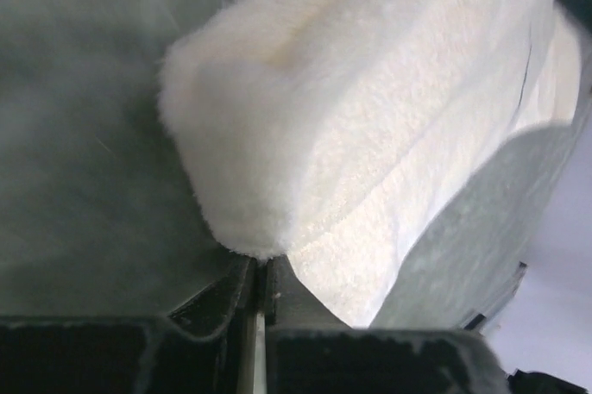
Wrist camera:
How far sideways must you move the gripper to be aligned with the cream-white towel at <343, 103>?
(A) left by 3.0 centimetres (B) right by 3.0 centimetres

(B)

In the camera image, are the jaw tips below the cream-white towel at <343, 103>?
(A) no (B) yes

(B)

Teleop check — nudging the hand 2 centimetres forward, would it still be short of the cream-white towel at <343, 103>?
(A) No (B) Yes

(B)

